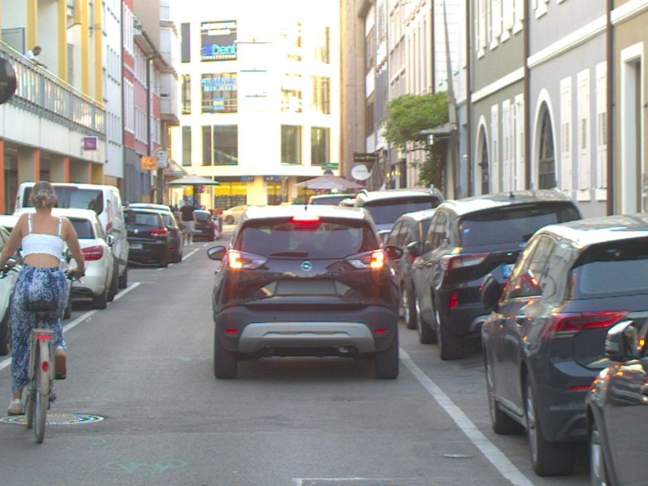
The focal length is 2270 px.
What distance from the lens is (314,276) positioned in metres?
20.2

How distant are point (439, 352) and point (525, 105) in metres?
25.3

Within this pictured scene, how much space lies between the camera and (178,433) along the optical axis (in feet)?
52.3

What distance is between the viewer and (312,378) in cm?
2092

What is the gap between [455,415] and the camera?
17473mm

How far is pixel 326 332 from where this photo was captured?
2012 cm

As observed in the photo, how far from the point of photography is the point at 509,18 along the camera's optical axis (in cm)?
5331

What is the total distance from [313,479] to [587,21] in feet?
88.5

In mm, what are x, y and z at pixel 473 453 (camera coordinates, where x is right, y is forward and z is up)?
(983, 14925, -1369)

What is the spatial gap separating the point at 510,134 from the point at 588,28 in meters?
14.2

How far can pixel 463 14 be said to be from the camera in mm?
67798

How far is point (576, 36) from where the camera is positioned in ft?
135

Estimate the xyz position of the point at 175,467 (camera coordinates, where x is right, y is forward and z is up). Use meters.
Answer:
(-0.90, 13.73, -1.35)

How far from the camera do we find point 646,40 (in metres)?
33.3

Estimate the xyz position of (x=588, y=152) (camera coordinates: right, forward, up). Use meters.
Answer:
(4.58, 39.43, 1.56)

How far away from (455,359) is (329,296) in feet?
13.7
